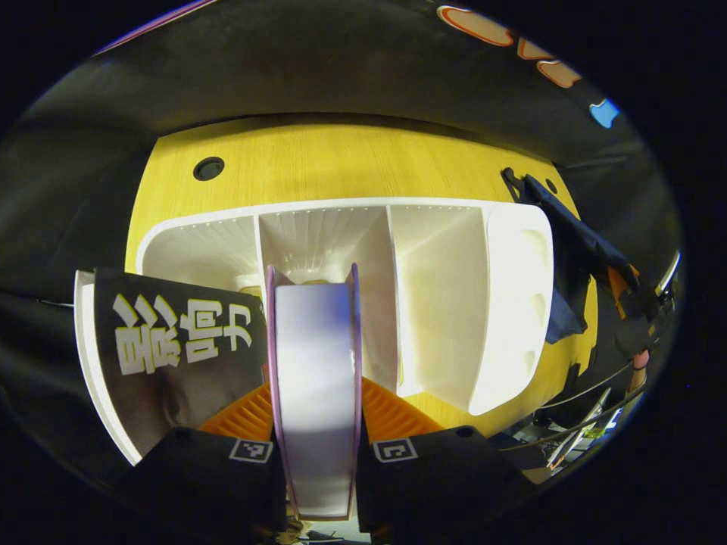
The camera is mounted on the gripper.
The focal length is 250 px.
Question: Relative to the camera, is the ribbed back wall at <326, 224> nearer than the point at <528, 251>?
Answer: yep

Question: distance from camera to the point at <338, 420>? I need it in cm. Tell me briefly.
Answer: The camera sees the point at <338, 420> at a depth of 8.5 centimetres.

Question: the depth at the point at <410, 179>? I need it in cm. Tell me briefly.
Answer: Seen from the camera, the point at <410, 179> lies at a depth of 38.3 centimetres.

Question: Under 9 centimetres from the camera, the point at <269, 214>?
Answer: nope

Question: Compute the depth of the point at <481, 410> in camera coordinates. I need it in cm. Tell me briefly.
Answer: The camera is separated from the point at <481, 410> by 18.3 centimetres.

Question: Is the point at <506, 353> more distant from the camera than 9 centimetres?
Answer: yep

